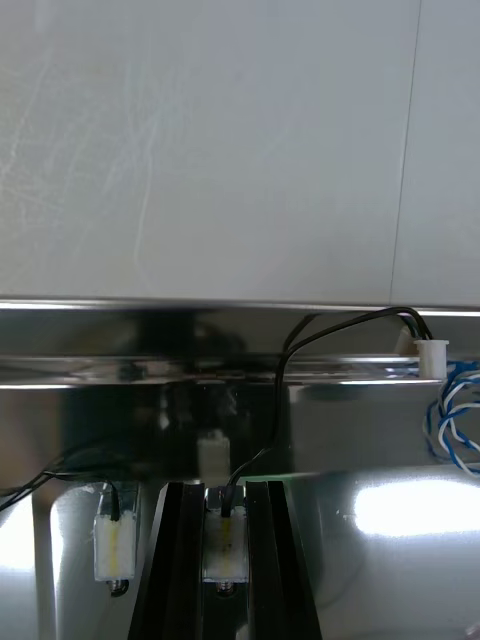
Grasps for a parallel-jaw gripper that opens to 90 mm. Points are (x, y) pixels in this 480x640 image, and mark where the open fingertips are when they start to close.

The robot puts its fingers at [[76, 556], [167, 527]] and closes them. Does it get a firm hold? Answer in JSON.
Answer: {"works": true}

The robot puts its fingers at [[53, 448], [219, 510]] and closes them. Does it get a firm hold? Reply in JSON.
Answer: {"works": false, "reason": "slips"}

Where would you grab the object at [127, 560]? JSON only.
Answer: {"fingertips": [[59, 530], [175, 519]]}

